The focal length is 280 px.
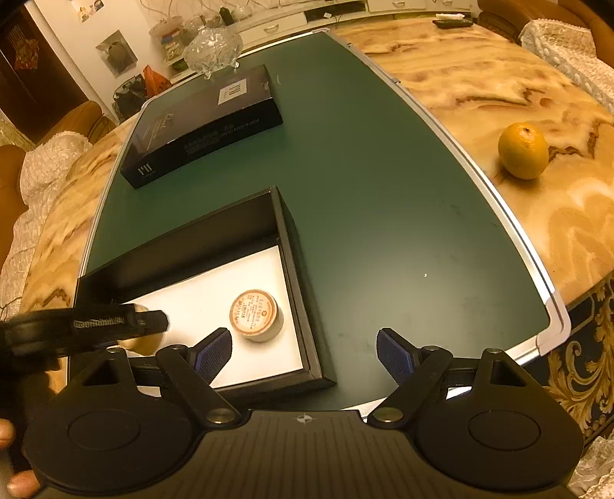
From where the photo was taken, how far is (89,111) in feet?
3.61

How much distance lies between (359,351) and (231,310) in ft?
0.35

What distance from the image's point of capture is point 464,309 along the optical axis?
0.669 ft

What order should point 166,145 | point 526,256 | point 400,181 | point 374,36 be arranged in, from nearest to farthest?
1. point 526,256
2. point 400,181
3. point 166,145
4. point 374,36

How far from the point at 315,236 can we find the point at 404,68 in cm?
40.9

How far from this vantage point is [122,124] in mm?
684

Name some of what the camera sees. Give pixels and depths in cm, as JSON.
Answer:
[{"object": "orange label", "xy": [256, 314], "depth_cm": 22.2}, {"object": "closed dark box", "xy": [203, 127], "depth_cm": 35.9}, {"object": "green mat", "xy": [383, 214], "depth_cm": 26.6}, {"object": "marble table", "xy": [499, 77], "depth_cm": 35.9}]

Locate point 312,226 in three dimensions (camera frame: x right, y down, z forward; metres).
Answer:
(0.008, -0.037, 0.281)

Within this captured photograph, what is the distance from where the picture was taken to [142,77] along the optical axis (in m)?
1.56

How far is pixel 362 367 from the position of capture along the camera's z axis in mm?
207

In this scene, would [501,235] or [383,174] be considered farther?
[383,174]

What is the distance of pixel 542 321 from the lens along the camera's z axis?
0.18 metres

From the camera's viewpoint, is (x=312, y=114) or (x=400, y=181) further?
(x=312, y=114)

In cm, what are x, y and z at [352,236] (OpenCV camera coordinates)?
(4.4, -2.6, 26.4)

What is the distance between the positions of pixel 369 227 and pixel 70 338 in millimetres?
251

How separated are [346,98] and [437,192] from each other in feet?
0.74

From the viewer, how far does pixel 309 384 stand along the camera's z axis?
0.557ft

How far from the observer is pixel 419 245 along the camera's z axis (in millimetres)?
242
